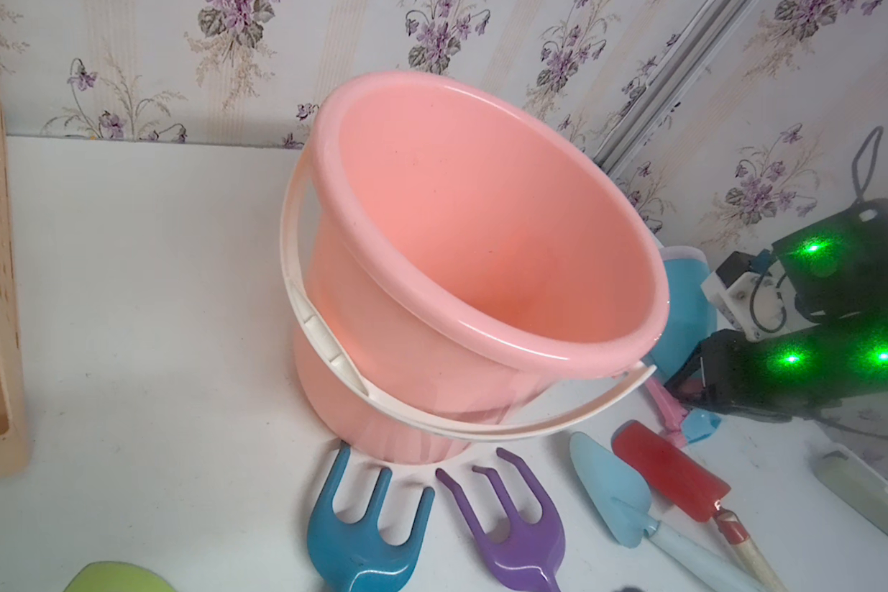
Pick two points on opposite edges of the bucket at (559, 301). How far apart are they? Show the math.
Physical size ≈ 22.1 cm
Edges: (289, 298), (632, 207)
Apparent size = √((632 - 289)² + (298 - 207)²) = 355 px
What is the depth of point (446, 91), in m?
0.318
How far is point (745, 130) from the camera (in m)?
0.707
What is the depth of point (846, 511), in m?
0.523
